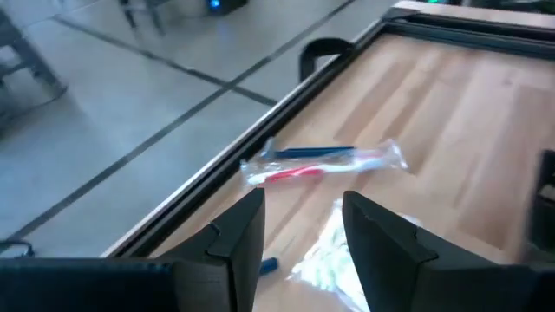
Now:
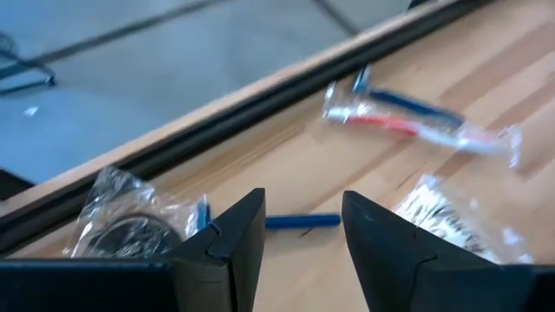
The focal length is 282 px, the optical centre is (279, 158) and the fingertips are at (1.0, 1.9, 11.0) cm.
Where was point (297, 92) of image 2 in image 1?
[219, 174]
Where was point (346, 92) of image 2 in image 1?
[260, 162]
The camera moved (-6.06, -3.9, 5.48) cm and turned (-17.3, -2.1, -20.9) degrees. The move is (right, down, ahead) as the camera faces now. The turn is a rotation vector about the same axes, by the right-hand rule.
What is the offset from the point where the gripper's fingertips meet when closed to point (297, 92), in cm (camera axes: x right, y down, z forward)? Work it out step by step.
In image 1: (219, 174)
Lens distortion: small
With the camera's turn undone = (219, 174) rotated by (17.3, 2.1, 20.9) degrees = (241, 68)
Shift in x = 241 - 297 = -56 px
Pixels from centre = 241 - 279 = -38 px
Depth = (focal length * move right - pixels from centre * move ahead) / shift = (282 * (-6.06) - (-38) * 5.48) / (-56) = (-1708.92 - (-208.24)) / (-56) = -1500.68 / (-56) = 26.8 cm
Right of the camera = (x - centre x) * depth / focal length = (297 - 279) * 26.8 / 282 = 1.7 cm
Down from the camera = (y - centre y) * depth / focal length = (92 - 158) * 26.8 / 282 = -6.3 cm
Offset = (right, down, depth) - fingertips = (1.7, -6.3, 26.8) - (1.0, 1.9, 11.0) = (0.7, -8.2, 15.8) cm
Would the fingertips close on that exact spot? no
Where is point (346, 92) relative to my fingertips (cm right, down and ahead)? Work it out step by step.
In image 1: (260, 162)
Lens distortion: small
With the camera's turn undone = (260, 162) rotated by (17.3, 2.1, 20.9) degrees = (285, 71)
Shift in x = 285 - 346 = -61 px
Pixels from centre = 285 - 279 = 6 px
Depth = (focal length * move right - pixels from centre * move ahead) / shift = (282 * (-6.06) - 6 * 5.48) / (-61) = (-1708.92 - 32.88) / (-61) = -1741.8 / (-61) = 28.6 cm
Right of the camera = (x - centre x) * depth / focal length = (346 - 279) * 28.6 / 282 = 6.8 cm
Down from the camera = (y - centre y) * depth / focal length = (92 - 158) * 28.6 / 282 = -6.7 cm
Offset = (right, down, depth) - fingertips = (6.8, -6.7, 28.6) - (1.0, 1.9, 11.0) = (5.8, -8.6, 17.6) cm
Would the fingertips close on that exact spot? no
